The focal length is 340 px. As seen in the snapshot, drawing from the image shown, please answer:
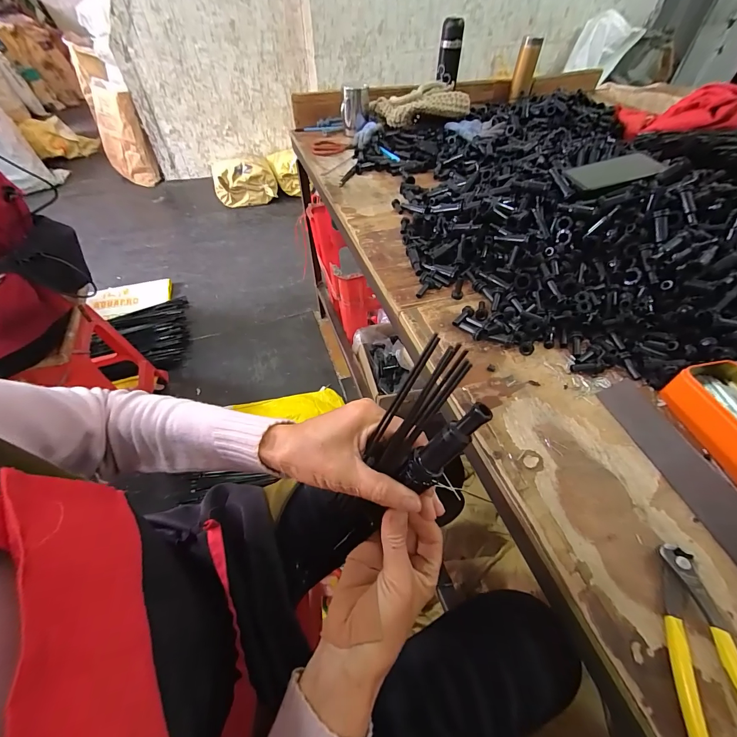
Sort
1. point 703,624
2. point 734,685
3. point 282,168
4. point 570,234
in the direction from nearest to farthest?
point 734,685
point 703,624
point 570,234
point 282,168

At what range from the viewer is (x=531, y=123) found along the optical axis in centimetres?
85.4

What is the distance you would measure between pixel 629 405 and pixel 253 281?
65.68 inches

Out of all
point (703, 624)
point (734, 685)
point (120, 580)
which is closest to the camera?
point (120, 580)

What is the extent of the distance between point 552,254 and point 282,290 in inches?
54.92

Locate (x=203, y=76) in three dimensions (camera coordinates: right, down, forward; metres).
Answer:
(-0.979, -1.730, 2.032)

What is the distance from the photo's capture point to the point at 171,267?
1765 millimetres

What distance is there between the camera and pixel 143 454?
34.3 cm

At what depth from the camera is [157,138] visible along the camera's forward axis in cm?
216.4

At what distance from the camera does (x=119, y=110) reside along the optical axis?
2.01 metres

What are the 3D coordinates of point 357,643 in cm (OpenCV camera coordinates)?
(-0.8, 19.1, 23.9)

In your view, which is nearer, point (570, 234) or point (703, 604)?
point (703, 604)

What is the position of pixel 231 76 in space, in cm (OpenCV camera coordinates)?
(-82.9, -177.1, 208.5)

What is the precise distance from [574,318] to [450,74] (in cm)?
95.7

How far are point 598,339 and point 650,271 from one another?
132mm

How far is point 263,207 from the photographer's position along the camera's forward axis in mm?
2136

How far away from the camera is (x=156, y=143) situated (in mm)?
2154

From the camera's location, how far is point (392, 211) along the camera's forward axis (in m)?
0.73

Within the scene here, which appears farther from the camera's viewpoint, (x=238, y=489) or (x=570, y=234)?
(x=570, y=234)

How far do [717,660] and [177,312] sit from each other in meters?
1.74

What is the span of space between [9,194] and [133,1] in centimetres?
198.5

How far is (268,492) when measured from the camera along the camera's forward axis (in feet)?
1.54

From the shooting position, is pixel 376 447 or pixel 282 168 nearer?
pixel 376 447
